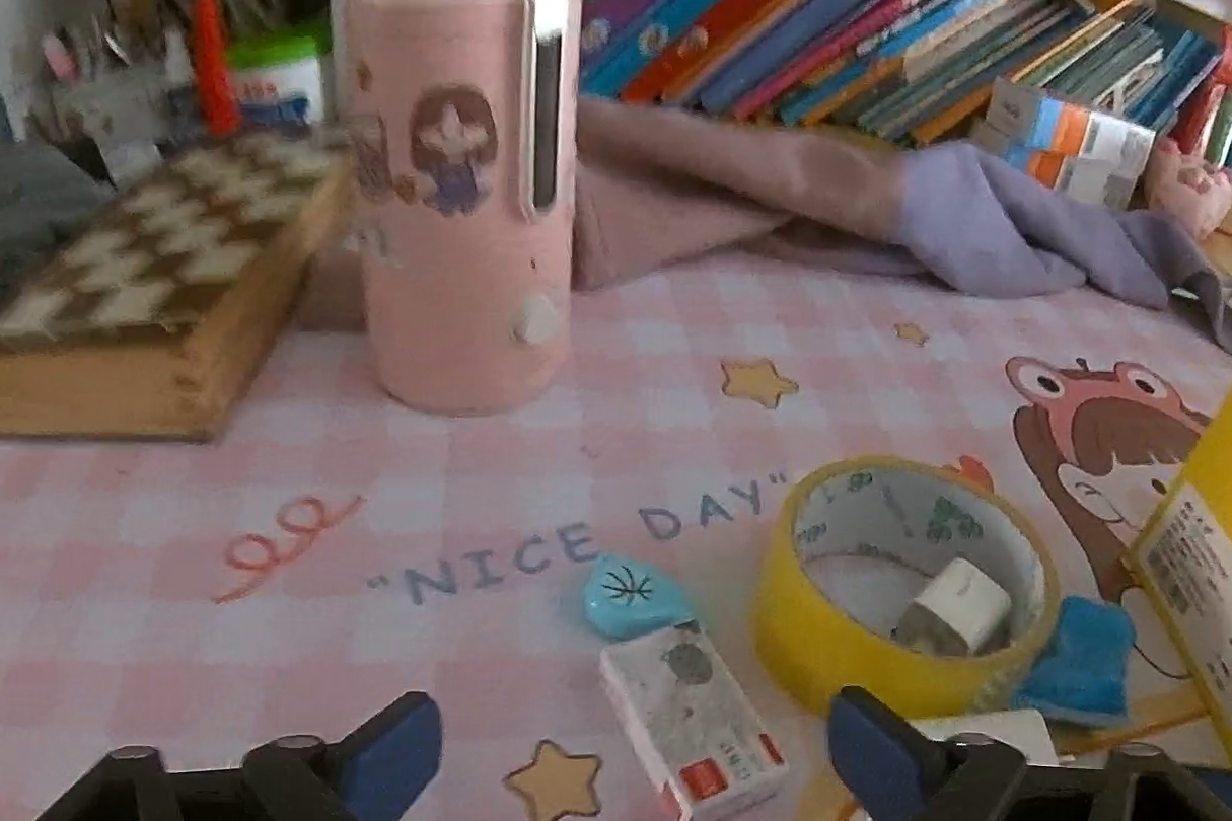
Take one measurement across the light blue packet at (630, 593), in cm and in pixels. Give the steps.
Actual size: about 3.0 cm
Endpoints: (582, 607), (673, 581)
Size in the image = sqrt((673 - 582)^2 + (607 - 581)^2) = 95 px
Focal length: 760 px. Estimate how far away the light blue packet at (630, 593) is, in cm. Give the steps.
Depth = focal length * actual size / size in the image = 760 * 3.0 / 95 = 24.0 cm
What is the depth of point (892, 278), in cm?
42.8
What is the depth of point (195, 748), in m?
0.189
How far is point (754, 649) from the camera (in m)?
0.236
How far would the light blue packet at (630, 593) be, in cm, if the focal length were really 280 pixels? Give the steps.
Depth = focal length * actual size / size in the image = 280 * 3.0 / 95 = 8.8 cm
